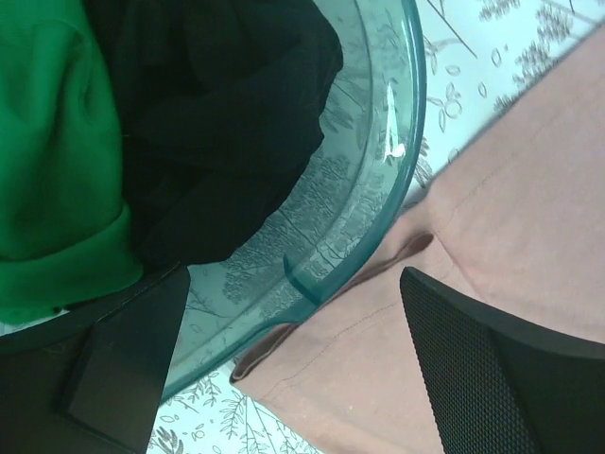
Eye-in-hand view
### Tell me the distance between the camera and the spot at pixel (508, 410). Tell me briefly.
Looks like 7.4 cm.

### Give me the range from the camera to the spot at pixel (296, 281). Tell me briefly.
Close to 20.9 cm.

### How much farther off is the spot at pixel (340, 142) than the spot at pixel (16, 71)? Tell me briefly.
7.8 cm behind.

